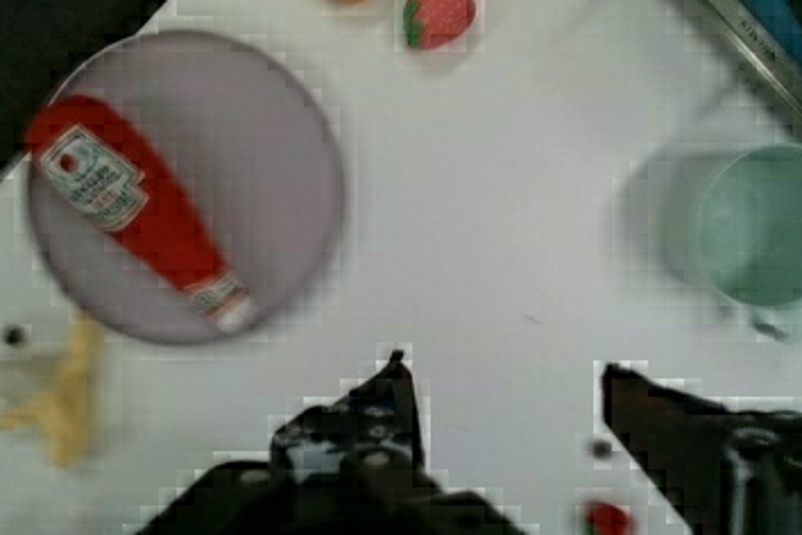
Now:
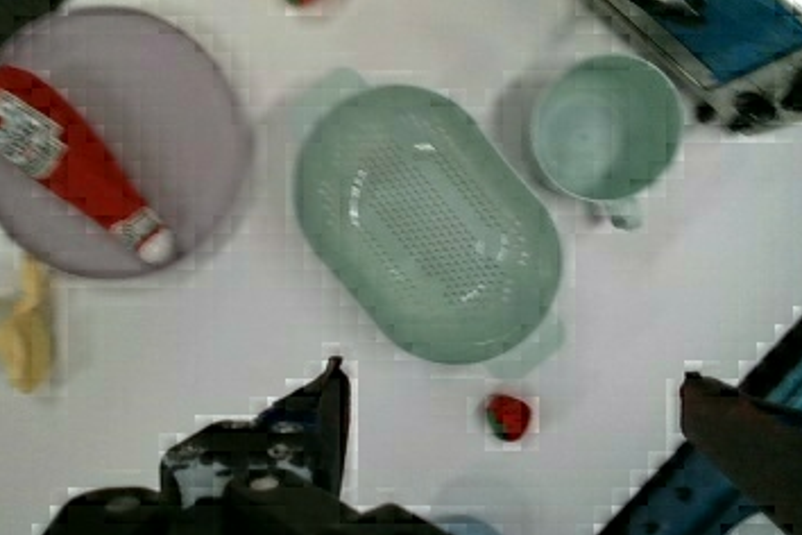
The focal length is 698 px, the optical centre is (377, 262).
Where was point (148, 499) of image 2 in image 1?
on the gripper
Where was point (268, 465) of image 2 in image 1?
on the gripper
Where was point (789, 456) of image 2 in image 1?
on the gripper
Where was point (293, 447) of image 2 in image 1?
on the gripper
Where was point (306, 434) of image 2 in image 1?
on the gripper
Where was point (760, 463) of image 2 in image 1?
on the gripper
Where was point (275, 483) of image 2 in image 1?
on the gripper
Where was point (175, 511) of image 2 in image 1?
on the gripper
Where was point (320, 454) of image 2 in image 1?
on the gripper
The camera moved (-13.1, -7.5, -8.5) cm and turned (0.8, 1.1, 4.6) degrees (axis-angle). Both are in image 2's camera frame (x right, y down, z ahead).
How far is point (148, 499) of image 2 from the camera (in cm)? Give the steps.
Match in image 1: it moves with the camera, so can't triangulate
Estimated depth ~ 9.7 cm
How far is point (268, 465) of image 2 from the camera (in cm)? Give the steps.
Match in image 1: it moves with the camera, so can't triangulate
Estimated depth ~ 10.6 cm
